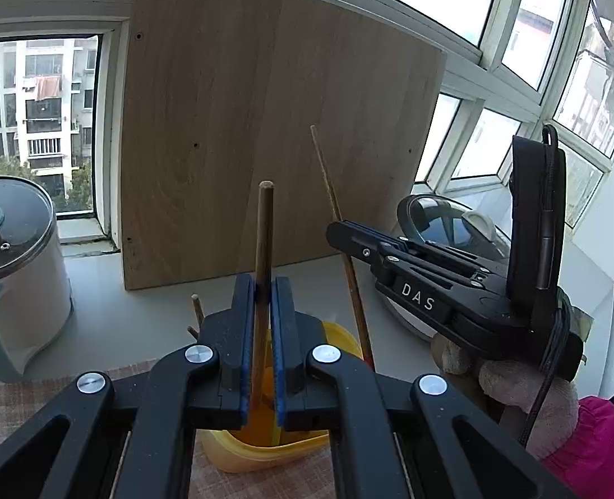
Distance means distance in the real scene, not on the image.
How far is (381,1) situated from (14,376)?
29.98 inches

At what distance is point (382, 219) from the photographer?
26.77 inches

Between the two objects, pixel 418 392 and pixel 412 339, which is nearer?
pixel 418 392

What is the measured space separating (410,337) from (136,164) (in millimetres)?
477

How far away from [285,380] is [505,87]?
1121 mm

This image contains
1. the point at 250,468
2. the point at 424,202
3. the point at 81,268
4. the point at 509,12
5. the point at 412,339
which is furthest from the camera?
the point at 509,12

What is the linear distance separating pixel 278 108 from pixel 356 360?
390mm

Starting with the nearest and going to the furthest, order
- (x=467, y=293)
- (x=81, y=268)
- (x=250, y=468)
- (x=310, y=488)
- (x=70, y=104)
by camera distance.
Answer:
(x=467, y=293) → (x=250, y=468) → (x=310, y=488) → (x=70, y=104) → (x=81, y=268)

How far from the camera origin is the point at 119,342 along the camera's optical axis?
367mm

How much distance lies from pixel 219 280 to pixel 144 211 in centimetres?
16.7

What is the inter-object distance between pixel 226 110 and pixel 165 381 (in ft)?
1.199

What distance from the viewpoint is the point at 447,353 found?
7.12 inches

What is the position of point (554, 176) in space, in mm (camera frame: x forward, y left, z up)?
(122, -111, 26)

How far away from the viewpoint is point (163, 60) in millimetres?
297

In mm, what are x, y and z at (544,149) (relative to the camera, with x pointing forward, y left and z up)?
(123, -108, 39)

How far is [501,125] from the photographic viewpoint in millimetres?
1184

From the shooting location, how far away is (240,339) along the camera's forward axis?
8.8 centimetres

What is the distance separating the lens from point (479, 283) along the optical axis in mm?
173

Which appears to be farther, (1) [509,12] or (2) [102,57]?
(1) [509,12]

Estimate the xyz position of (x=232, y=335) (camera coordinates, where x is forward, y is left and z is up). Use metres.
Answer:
(0.089, 0.019, -0.023)

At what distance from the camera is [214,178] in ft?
1.360

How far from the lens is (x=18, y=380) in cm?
24.6

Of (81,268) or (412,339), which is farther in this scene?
(412,339)
